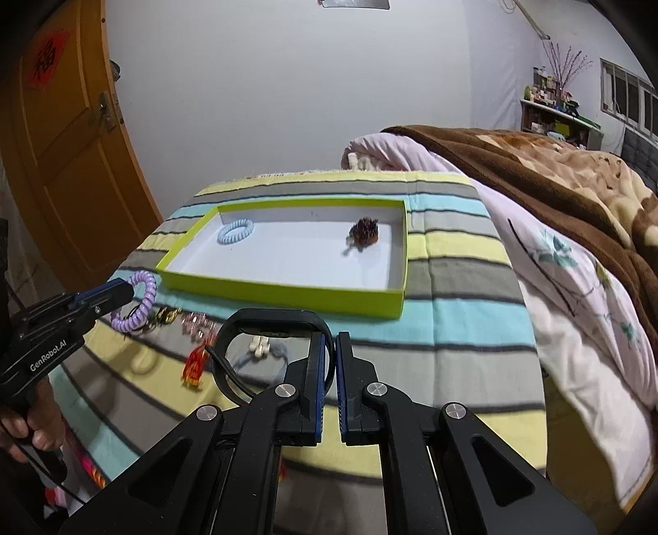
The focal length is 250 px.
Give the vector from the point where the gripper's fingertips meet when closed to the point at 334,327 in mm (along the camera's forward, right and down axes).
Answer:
(80, 5, 6)

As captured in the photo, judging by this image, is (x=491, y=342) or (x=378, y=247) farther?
(x=378, y=247)

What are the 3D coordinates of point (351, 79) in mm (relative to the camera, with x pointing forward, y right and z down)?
(1053, 128, -1056)

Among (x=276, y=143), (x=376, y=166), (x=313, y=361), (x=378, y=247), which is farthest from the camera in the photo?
(x=276, y=143)

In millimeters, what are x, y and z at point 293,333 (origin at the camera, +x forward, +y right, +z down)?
(126, -17, 29)

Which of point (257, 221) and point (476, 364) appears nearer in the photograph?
point (476, 364)

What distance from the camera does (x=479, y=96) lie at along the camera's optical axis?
1226mm

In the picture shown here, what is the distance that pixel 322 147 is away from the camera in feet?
4.223

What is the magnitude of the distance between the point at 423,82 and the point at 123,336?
5.735 ft

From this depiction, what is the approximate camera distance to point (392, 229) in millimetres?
296

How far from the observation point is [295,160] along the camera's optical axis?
51.03 inches

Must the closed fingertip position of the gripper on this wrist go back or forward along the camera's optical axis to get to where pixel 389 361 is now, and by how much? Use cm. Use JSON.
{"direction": "forward", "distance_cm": 5.0}

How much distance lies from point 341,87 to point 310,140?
0.353 meters

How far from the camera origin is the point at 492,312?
0.188m

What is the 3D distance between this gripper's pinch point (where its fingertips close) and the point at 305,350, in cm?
7.4

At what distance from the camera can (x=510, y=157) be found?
50.3 cm

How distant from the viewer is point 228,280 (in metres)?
0.222

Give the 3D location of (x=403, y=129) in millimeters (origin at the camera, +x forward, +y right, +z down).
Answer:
(628, 223, -429)

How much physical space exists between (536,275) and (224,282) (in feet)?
1.468

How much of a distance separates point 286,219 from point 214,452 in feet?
1.050

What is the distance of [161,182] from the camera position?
113.9cm

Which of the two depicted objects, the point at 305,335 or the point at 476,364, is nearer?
the point at 305,335

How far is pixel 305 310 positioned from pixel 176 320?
0.635 ft

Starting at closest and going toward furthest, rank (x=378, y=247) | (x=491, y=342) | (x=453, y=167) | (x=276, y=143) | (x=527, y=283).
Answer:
(x=491, y=342)
(x=378, y=247)
(x=527, y=283)
(x=453, y=167)
(x=276, y=143)

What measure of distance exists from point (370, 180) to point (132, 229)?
1126 millimetres

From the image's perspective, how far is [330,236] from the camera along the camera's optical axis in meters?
0.303

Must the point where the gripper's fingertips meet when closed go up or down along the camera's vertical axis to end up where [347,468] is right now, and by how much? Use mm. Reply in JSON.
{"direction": "down", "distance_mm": 84}
